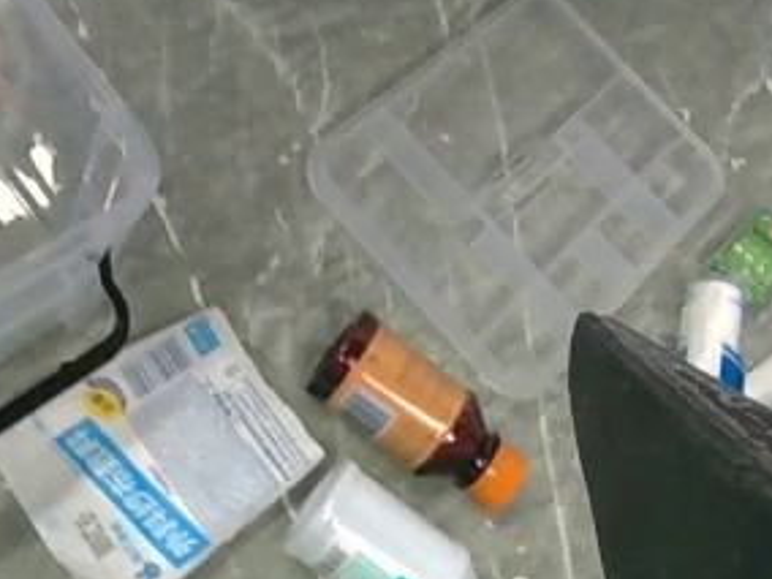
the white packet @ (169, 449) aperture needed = 4.2 inches
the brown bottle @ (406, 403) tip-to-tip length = 4.0 inches
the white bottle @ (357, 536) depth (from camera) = 16.4 inches
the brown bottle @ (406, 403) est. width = 1.6 inches
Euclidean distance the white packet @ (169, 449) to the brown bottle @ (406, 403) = 3.9 inches
